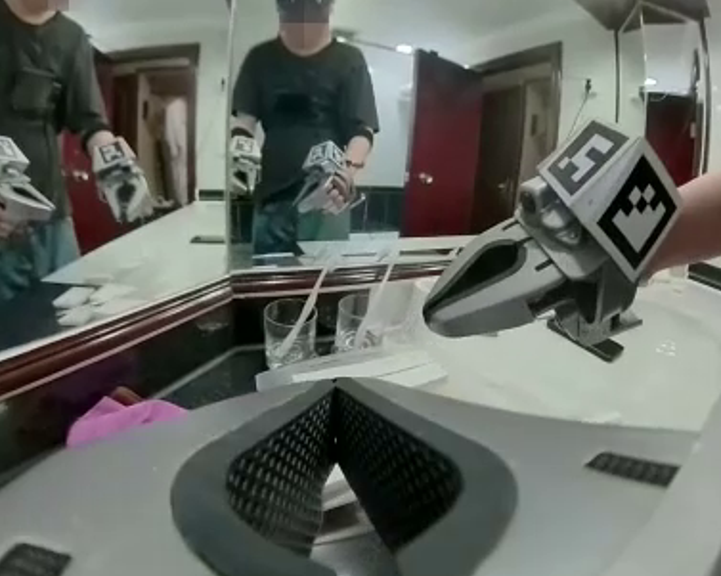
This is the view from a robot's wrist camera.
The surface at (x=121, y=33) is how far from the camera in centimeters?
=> 107.2 cm
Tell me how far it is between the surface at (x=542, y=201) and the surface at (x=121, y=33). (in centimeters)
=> 252.8 cm
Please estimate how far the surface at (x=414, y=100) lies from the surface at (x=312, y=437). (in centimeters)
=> 196.2 cm
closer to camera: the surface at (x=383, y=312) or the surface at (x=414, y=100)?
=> the surface at (x=383, y=312)
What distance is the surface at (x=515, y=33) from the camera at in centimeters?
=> 137.1 cm
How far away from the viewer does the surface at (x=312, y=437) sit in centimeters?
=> 9.3 cm
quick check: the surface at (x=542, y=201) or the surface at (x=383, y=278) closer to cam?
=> the surface at (x=542, y=201)
